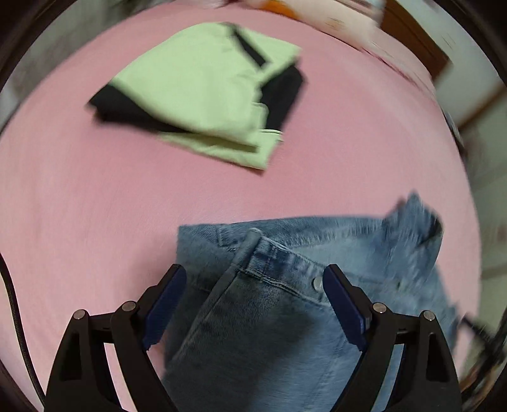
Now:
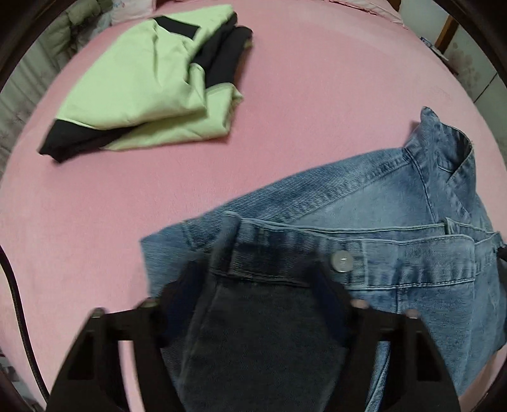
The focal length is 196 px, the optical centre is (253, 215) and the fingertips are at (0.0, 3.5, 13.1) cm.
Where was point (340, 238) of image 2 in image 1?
[321, 268]
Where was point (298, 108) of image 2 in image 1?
[320, 163]
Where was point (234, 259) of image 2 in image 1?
[251, 261]
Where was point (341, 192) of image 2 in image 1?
[329, 238]
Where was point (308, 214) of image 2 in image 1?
[302, 246]
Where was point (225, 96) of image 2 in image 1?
[273, 139]
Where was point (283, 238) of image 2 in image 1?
[286, 256]
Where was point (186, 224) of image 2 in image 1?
[220, 227]
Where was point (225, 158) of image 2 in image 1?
[257, 187]
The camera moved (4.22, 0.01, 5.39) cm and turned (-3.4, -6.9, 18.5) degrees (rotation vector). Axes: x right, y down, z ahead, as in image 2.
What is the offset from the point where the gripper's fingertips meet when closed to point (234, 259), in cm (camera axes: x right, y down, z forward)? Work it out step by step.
Same point in image 1: (251, 261)
Lens distortion: small
Without the rotation = (251, 261) rotated by (3.4, 6.9, -18.5) degrees = (287, 244)
Parallax in x = 287 - 234 = 53 px
Pixels from centre = 287 - 253 = 34 px
Depth = (focal length * move right - pixels from centre * move ahead) / parallax = (196 * 4.22 - 34 * 5.39) / 53 = (827.12 - 183.26) / 53 = 643.86 / 53 = 12.1 cm
Right of the camera = (x - centre x) * depth / focal length = (234 - 253) * 12.1 / 196 = -1.2 cm
Down from the camera = (y - centre y) * depth / focal length = (259 - 215) * 12.1 / 196 = 2.7 cm
From the fingertips = (right, down, depth) - fingertips = (-1.2, 2.7, 12.1) - (0.0, 3.5, 13.1) = (-1.2, -0.8, -1.0) cm
Would the fingertips close on that exact spot? yes
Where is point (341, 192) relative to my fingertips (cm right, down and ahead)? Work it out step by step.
Same point in image 1: (329, 238)
Lens distortion: small
Without the rotation = (329, 238) rotated by (3.4, 6.9, -18.5) degrees = (359, 197)
Parallax in x = 359 - 341 = 18 px
Pixels from centre = 359 - 253 = 106 px
Depth = (focal length * move right - pixels from centre * move ahead) / parallax = (196 * 4.22 - 106 * 5.39) / 18 = (827.12 - 571.34) / 18 = 255.78 / 18 = 14.2 cm
Right of the camera ~ 6.9 cm
Down from the camera ~ -1.8 cm
From the fingertips = (right, down, depth) - fingertips = (6.9, -1.8, 14.2) - (0.0, 3.5, 13.1) = (6.9, -5.3, 1.1) cm
Would the fingertips close on that exact spot? no
